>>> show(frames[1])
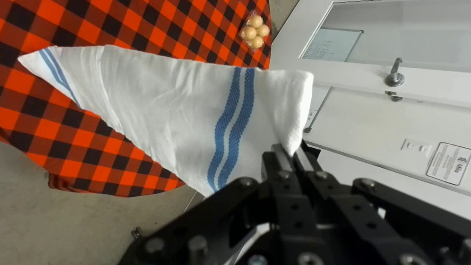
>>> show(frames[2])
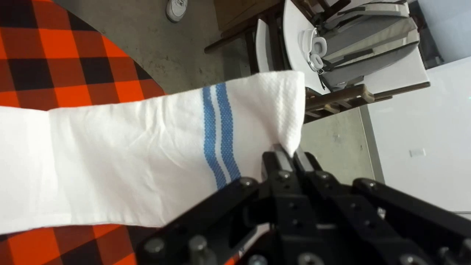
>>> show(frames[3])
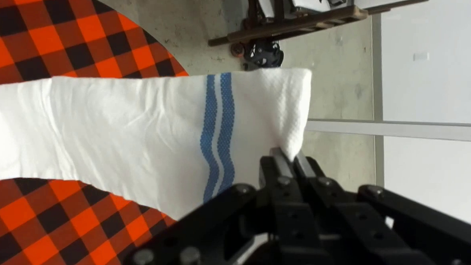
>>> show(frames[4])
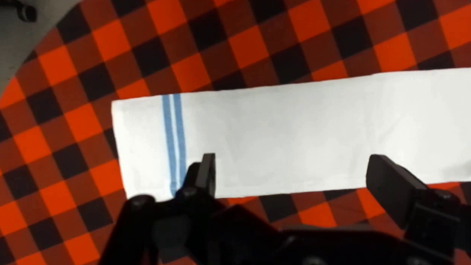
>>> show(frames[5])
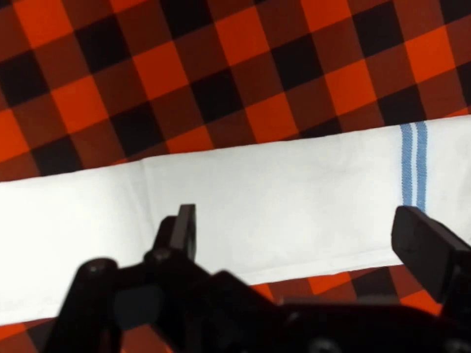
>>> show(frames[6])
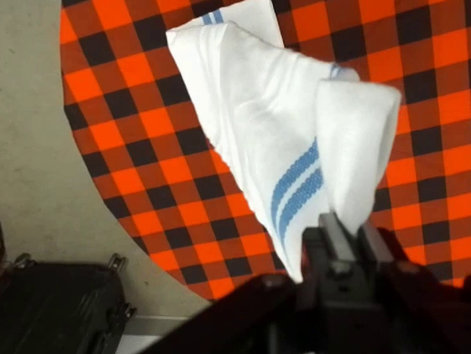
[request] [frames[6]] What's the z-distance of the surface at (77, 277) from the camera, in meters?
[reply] 1.80 m.
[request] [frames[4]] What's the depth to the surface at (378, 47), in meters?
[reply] 0.34 m.
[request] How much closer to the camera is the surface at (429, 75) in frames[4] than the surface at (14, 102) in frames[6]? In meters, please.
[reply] 1.21 m.
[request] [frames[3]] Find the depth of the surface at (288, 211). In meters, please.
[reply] 0.10 m.
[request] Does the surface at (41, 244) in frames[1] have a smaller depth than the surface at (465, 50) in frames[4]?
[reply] Nope.
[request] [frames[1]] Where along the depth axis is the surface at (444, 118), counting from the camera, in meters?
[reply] 1.54 m.
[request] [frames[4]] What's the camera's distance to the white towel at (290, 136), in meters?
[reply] 0.36 m.
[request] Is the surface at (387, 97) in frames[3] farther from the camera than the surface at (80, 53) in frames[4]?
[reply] Yep.
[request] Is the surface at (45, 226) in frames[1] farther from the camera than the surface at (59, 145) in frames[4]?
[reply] Yep.
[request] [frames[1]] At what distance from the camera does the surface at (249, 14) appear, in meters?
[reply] 0.95 m.
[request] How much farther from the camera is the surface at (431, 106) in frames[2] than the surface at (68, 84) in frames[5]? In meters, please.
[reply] 2.35 m.
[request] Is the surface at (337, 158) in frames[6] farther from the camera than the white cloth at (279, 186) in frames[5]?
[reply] Nope.
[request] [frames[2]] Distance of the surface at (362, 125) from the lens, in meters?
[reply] 3.05 m.
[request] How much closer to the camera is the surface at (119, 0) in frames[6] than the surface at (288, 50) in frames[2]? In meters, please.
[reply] 0.57 m.
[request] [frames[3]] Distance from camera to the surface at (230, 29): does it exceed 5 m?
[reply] Nope.
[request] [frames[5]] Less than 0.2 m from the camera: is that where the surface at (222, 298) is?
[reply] Yep.
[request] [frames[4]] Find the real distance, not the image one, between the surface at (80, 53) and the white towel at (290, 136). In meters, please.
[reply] 0.29 m.
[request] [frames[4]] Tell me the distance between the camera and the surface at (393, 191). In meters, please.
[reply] 0.14 m.
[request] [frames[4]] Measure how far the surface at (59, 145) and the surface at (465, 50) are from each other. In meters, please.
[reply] 0.53 m.
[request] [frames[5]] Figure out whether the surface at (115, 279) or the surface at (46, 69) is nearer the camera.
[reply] The surface at (115, 279).
